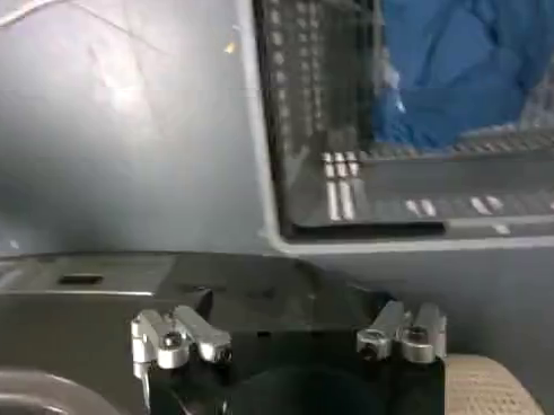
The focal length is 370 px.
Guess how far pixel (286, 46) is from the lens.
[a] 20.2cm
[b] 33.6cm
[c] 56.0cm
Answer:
b
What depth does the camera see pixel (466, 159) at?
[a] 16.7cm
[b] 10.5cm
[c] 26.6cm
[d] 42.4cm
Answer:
d
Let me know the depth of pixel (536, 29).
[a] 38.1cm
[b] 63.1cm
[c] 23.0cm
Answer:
a
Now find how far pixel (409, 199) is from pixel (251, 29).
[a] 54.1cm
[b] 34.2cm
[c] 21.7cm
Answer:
c
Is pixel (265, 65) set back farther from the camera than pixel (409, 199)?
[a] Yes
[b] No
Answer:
b
